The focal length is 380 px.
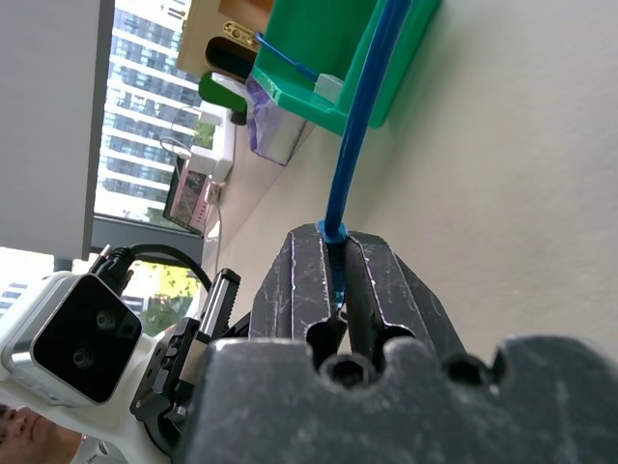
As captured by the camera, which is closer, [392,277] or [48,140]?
[392,277]

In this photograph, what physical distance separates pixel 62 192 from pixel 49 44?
302 mm

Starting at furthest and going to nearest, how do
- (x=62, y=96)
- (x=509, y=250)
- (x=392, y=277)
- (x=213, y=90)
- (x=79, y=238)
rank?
1. (x=79, y=238)
2. (x=62, y=96)
3. (x=213, y=90)
4. (x=509, y=250)
5. (x=392, y=277)

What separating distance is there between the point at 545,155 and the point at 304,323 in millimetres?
160

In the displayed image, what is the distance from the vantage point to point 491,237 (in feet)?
0.61

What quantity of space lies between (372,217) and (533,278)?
0.13 m

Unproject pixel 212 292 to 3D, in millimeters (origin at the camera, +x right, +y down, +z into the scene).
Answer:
(-48, 32, 202)

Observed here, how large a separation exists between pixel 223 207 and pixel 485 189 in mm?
689

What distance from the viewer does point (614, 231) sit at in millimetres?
137

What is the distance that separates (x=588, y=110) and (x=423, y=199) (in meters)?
0.10

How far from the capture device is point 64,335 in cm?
14.4

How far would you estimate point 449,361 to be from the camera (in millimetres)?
51

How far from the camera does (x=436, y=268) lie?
0.21 m

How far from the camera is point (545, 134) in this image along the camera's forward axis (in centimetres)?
17.1

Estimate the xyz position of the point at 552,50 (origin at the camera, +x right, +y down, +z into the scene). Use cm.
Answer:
(11.6, -8.4, 17.6)

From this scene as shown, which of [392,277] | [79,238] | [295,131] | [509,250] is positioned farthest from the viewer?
[79,238]

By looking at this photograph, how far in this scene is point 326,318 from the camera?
0.06 metres

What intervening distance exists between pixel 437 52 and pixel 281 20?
0.566 feet

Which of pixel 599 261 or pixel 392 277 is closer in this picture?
pixel 392 277

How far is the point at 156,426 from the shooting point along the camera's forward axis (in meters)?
0.15

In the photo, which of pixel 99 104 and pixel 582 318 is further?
pixel 99 104

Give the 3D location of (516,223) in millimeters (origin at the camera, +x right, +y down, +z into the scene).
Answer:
(98, -4, 175)

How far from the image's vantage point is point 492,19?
0.21 m
